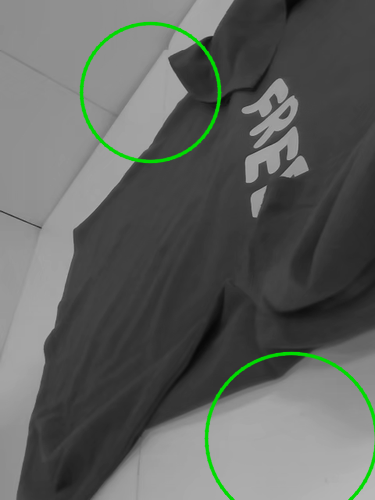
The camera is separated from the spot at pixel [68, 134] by one hundred five centimetres.
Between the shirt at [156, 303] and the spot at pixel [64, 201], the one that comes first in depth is the shirt at [156, 303].
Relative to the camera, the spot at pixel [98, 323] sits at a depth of fifty-nine centimetres.
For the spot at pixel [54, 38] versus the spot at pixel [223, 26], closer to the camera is the spot at pixel [223, 26].
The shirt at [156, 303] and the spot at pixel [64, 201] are seventy-three centimetres apart.
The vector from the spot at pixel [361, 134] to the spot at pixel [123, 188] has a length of forty-seven centimetres.
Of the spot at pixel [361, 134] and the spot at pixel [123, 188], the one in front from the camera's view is the spot at pixel [361, 134].
